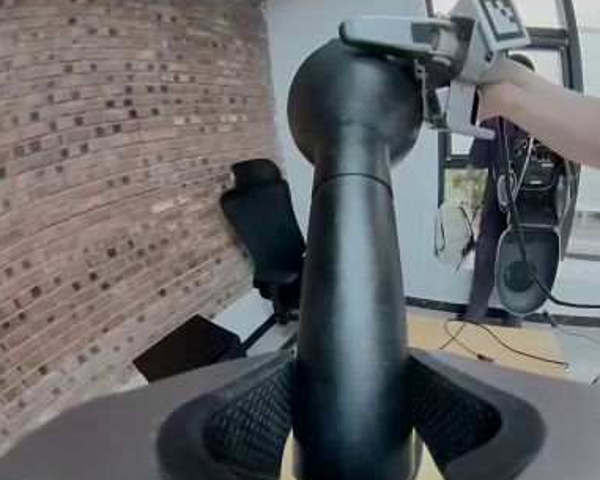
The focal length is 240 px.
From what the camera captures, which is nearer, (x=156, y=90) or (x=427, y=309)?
(x=156, y=90)

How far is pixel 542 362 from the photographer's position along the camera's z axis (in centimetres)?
33.1

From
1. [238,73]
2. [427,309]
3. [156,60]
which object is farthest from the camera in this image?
[427,309]

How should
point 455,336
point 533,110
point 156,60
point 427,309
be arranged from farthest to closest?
point 427,309 → point 156,60 → point 455,336 → point 533,110

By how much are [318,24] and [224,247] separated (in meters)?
1.657

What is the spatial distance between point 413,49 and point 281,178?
141.1 centimetres

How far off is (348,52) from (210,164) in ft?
4.448

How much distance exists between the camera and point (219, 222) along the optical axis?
147.0 cm

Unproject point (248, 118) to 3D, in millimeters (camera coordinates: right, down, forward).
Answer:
(-378, -827, 1539)

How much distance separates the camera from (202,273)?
1.397 metres

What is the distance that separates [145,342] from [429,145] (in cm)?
196.9

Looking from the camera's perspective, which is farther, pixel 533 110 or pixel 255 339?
pixel 255 339

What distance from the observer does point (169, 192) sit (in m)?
1.194

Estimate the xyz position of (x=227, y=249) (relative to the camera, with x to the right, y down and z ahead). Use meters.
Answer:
(-0.469, 0.061, 1.538)

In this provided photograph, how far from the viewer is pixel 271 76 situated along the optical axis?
164.1 cm

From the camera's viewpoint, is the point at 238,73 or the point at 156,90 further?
the point at 238,73

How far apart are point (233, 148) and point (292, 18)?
1099 mm

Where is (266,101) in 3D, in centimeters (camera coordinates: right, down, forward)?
(-27.7, -103.3, 164.4)

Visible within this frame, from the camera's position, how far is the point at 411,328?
58.4 cm

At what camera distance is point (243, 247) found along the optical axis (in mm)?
1640

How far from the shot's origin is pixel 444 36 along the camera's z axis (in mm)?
152

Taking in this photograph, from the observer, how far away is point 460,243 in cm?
131.3

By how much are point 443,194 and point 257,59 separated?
170.3cm
